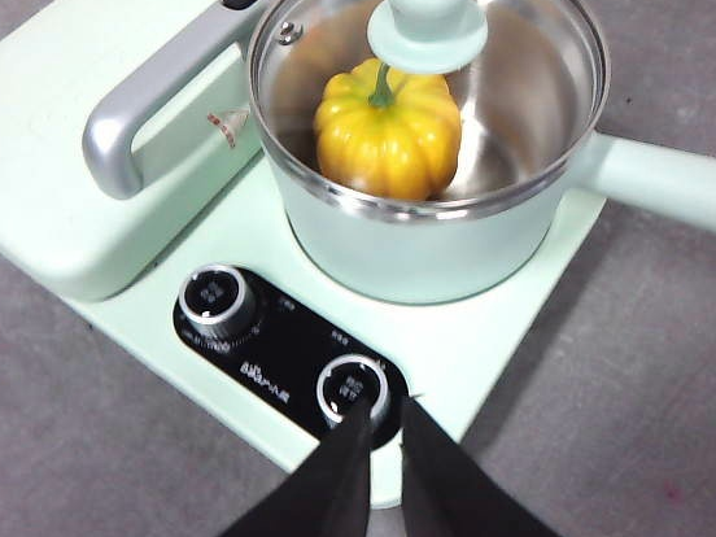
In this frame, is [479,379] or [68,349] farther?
[68,349]

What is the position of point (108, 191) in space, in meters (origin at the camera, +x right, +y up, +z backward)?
(-0.125, 0.039, -0.301)

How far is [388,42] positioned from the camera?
0.776 ft

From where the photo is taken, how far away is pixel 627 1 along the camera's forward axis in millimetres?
479

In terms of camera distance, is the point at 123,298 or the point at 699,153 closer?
the point at 123,298

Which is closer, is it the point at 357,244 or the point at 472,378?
the point at 357,244

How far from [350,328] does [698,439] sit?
201mm

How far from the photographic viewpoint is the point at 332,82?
31.2 cm

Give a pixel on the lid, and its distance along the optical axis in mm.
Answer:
(531, 48), 280 mm

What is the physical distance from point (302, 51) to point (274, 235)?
0.321 ft

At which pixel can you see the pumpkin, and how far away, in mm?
(387, 134), 293 mm

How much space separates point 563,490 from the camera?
0.306m

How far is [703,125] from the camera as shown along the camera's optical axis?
41.4cm

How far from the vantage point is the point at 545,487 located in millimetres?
308

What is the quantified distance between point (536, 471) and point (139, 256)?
24.0cm

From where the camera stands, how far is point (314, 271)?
316mm

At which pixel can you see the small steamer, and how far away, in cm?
[440, 249], 24.9 cm

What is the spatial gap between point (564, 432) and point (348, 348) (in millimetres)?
134

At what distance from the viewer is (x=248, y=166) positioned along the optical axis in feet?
1.150

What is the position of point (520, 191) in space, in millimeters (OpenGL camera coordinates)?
(64, 30, -227)
